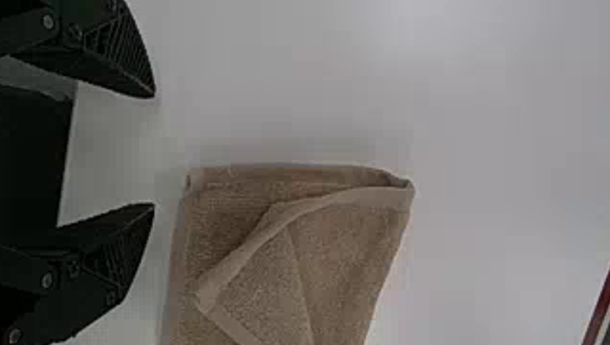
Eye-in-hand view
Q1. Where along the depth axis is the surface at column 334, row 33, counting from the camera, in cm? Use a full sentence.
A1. Looking through the camera, the surface at column 334, row 33 is about 24.4 cm away.

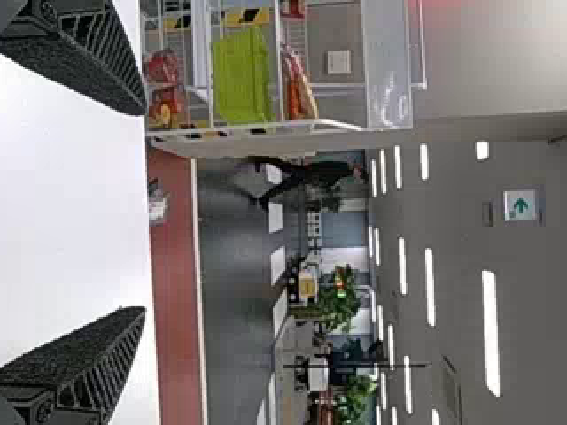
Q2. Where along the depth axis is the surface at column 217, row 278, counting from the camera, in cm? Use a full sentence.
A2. Looking through the camera, the surface at column 217, row 278 is about 368.3 cm away.

